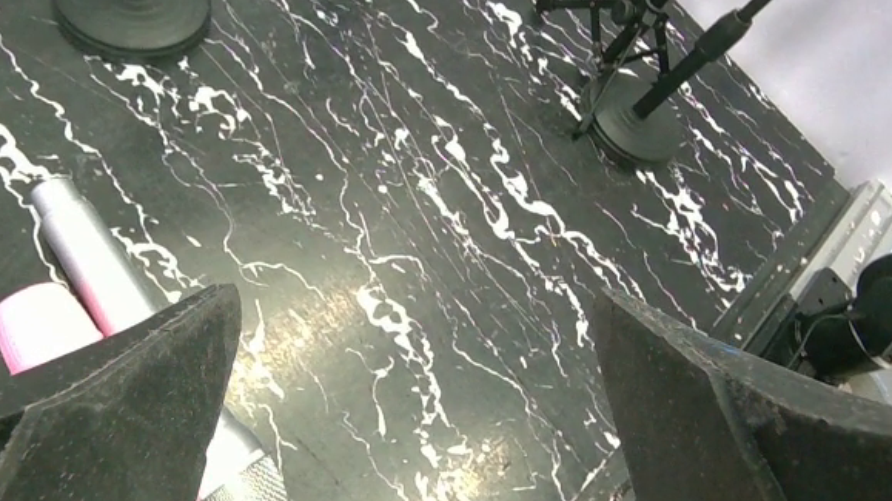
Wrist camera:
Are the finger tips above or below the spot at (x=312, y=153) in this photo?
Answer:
below
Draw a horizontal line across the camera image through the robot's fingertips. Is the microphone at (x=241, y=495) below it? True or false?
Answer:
true
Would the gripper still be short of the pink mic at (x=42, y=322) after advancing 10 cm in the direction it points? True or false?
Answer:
false
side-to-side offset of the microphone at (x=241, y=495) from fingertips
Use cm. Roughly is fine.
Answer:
9 cm to the left
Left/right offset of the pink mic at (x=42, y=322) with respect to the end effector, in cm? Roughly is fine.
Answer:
19 cm to the left
